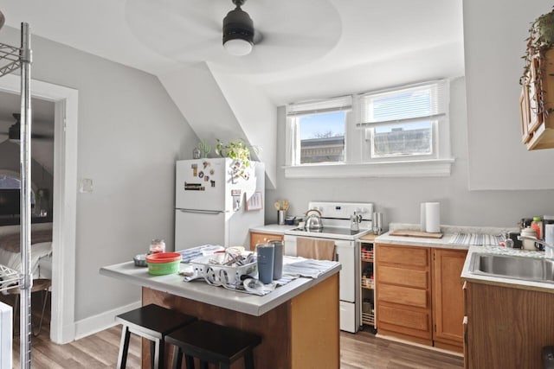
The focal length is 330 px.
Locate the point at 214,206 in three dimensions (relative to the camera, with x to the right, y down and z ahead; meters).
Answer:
(-0.63, 0.22, 3.37)

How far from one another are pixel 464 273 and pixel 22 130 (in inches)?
82.7

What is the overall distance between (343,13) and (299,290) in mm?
1817

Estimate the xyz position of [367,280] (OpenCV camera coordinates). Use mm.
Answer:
(819, 870, 3023)

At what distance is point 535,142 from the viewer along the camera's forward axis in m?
1.34

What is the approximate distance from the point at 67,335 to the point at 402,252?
9.42 feet

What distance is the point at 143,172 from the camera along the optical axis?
3.44 meters

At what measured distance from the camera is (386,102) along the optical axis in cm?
347

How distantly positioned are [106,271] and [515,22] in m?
2.73

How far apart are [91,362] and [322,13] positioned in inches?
116

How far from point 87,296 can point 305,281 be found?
2350 millimetres

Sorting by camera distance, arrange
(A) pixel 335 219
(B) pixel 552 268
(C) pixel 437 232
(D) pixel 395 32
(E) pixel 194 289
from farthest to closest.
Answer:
(A) pixel 335 219 > (C) pixel 437 232 > (D) pixel 395 32 > (B) pixel 552 268 > (E) pixel 194 289

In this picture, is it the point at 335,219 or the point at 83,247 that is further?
the point at 335,219

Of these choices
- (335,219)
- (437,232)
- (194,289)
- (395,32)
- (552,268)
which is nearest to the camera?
(194,289)

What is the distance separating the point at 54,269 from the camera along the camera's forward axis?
9.23 feet

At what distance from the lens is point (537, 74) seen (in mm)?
1146

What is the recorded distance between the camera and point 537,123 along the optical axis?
3.95ft

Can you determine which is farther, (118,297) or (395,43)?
(118,297)

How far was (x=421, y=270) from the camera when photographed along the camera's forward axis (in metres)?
2.69

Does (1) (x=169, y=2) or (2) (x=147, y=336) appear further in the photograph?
(1) (x=169, y=2)

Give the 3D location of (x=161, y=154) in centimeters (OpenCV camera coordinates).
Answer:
(-126, -33, 363)

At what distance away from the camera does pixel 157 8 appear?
2.10m

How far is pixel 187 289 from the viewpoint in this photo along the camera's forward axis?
1.44m
